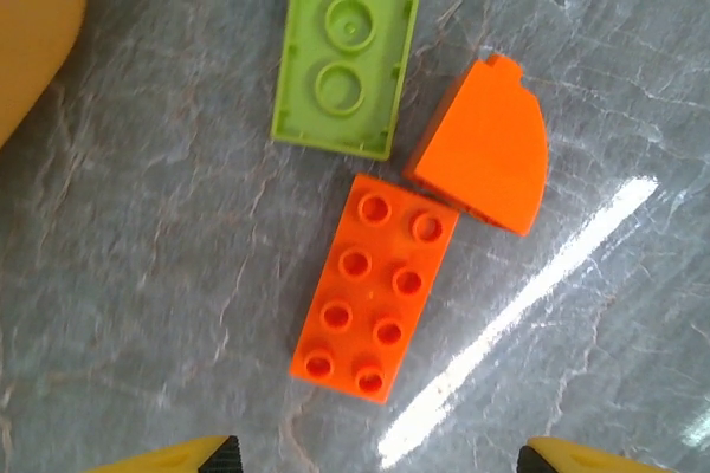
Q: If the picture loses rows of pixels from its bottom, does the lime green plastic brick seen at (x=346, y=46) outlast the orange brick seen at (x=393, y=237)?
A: yes
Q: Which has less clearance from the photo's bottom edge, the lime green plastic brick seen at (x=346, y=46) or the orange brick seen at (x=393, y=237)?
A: the orange brick
